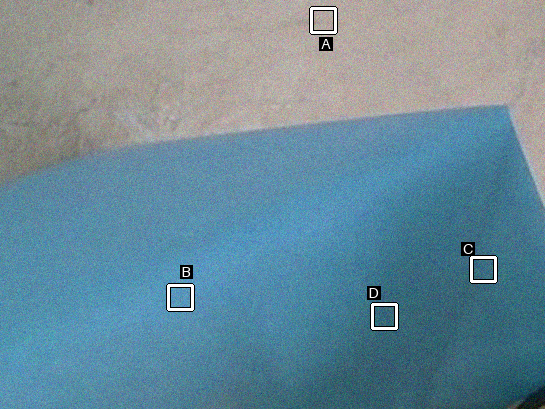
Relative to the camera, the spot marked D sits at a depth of 0.11m.
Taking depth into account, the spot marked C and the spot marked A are 0.21m apart.
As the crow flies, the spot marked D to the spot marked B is 0.03m.
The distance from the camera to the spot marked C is 0.12m.
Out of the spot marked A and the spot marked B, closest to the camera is the spot marked B.
